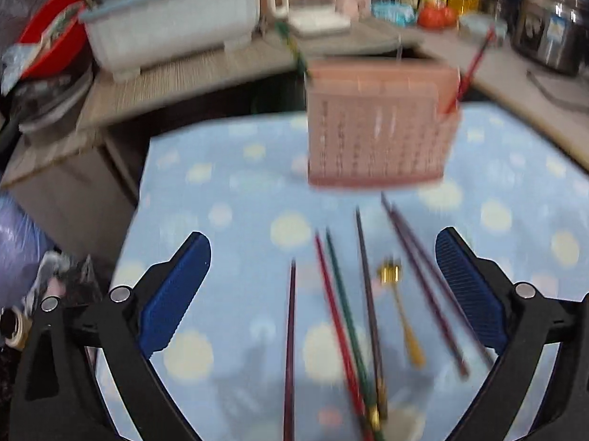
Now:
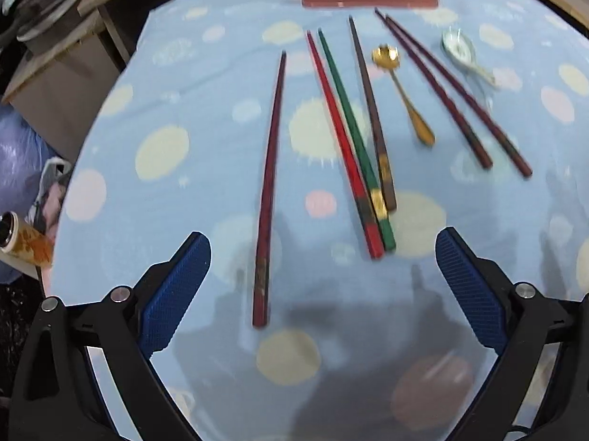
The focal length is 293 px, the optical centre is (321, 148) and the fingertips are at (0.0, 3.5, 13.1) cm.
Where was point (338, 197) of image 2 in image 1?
[343, 412]
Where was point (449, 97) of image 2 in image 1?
[443, 311]
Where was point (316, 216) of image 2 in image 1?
[326, 426]
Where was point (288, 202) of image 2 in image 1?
[304, 416]
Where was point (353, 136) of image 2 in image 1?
[357, 362]
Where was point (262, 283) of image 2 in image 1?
out of view
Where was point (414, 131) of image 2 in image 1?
[408, 354]
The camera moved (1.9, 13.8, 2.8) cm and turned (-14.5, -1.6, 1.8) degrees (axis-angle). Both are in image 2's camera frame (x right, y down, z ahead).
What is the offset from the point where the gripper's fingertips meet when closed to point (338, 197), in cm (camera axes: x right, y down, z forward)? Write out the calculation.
In image 1: (343, 412)
Lens distortion: too large to triangulate
Estimated depth ≈ 18.7 cm
Right of the camera = (x − centre x) × depth ÷ focal length = (338 − 321) × 18.7 ÷ 293 = 1.1 cm
Down from the camera = (y − centre y) × depth ÷ focal length = (197 − 148) × 18.7 ÷ 293 = 3.1 cm
Offset = (right, down, depth) − fingertips = (1.1, 3.1, 18.7) − (0.0, 3.5, 13.1) = (1.1, -0.4, 5.6) cm
Between the fingers? no
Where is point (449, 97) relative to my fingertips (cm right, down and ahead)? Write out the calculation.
In image 1: (443, 311)
Lens distortion: too large to triangulate
Estimated depth ≈ 23.2 cm
Right of the camera ≈ 11.0 cm
Down from the camera ≈ -4.4 cm
Offset = (right, down, depth) − fingertips = (11.0, -4.4, 23.2) − (0.0, 3.5, 13.1) = (11.0, -7.9, 10.1) cm
Between the fingers? no
